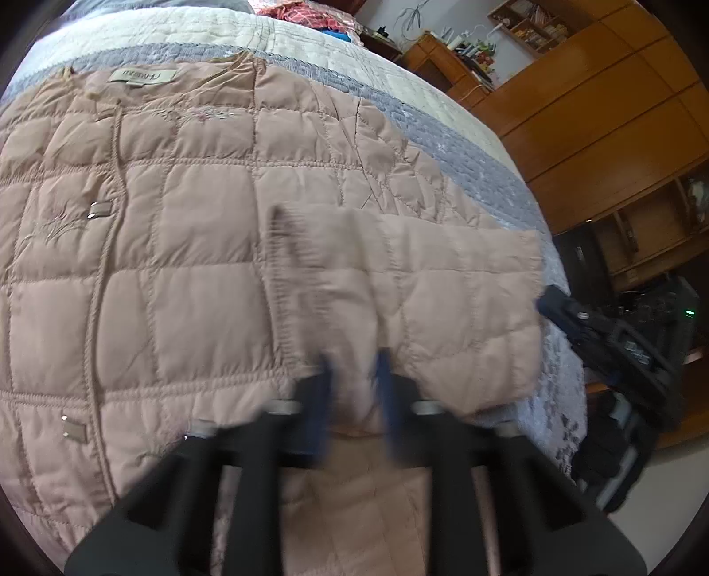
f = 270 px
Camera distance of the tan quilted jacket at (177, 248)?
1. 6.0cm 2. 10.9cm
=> 2.
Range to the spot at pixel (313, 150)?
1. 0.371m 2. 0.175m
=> 2.
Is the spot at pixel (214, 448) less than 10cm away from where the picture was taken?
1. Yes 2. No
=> 1.
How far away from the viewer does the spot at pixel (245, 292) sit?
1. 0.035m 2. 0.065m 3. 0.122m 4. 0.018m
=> 3.
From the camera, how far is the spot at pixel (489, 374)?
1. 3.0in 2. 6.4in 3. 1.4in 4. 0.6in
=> 2.
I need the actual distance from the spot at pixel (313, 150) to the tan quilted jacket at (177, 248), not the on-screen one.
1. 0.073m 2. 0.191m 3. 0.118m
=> 3.
